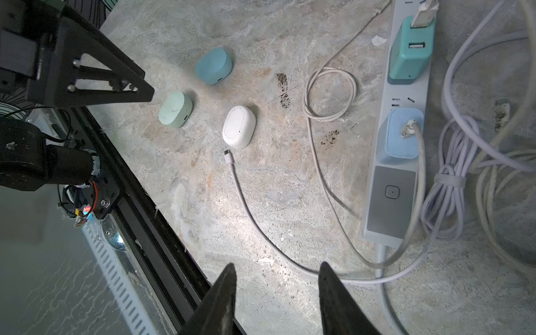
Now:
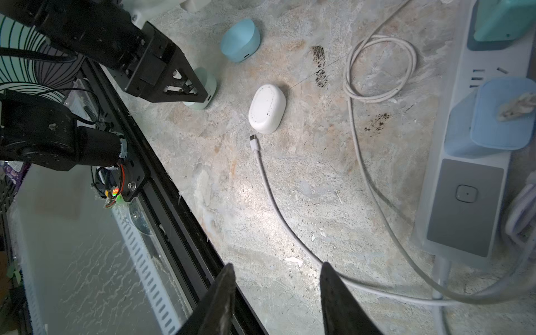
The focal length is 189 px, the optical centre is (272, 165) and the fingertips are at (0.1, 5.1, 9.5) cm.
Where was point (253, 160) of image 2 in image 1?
[227, 172]
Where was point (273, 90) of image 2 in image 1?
[244, 111]
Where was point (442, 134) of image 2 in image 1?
[374, 146]
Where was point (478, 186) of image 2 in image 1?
[400, 185]
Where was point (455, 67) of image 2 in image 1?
[381, 96]
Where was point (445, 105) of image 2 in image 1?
[377, 124]
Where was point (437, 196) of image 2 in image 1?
[373, 195]
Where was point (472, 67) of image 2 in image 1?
[392, 96]
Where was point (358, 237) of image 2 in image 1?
[319, 234]
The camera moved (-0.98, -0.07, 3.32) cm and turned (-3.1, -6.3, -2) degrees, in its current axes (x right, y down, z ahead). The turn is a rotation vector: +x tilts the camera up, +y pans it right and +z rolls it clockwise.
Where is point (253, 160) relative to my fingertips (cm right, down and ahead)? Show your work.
In image 1: (227, 172)
Lens distortion: small
Corrected for the turn = (227, 172) rotated by (3.1, 6.3, 2) degrees = (248, 161)
Shift in x = 248 - 253 = -5 px, too small to triangulate
Depth: about 26.6 cm
Right of the camera = (x - centre x) * depth / focal length = (253 - 272) * 26.6 / 189 = -2.7 cm
Down from the camera = (y - centre y) * depth / focal length = (160 - 165) * 26.6 / 189 = -0.7 cm
From the fingertips = (right, down, depth) - fingertips = (-2.7, -0.7, 26.6) - (0.1, 5.1, 9.5) = (-2.8, -5.8, 17.1) cm
Between the fingers? no
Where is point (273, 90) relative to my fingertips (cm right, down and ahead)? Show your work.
In image 1: (244, 111)
Lens distortion: small, but non-square pixels can throw off triangulation
Depth: about 23.5 cm
Right of the camera: about 0.1 cm
Down from the camera: about -8.7 cm
From the fingertips = (right, down, depth) - fingertips = (0.1, -8.7, 23.5) - (0.1, 5.1, 9.5) = (0.0, -13.8, 14.0) cm
Between the fingers? no
